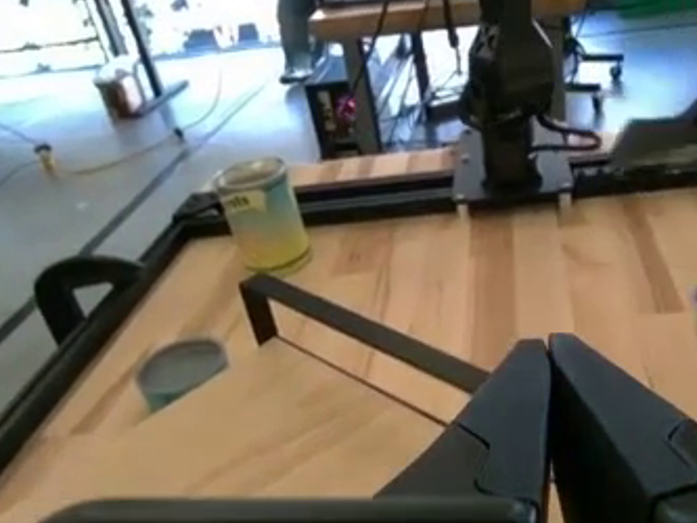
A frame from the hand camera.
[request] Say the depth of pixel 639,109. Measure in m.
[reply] About 2.91 metres.
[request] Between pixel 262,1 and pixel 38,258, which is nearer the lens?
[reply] Pixel 38,258.
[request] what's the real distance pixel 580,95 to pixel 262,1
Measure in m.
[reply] About 2.20 metres.
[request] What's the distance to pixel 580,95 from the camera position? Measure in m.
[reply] About 3.21 metres.
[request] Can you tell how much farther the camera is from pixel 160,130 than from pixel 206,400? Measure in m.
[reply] About 3.84 metres.
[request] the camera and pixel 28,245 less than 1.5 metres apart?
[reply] No.
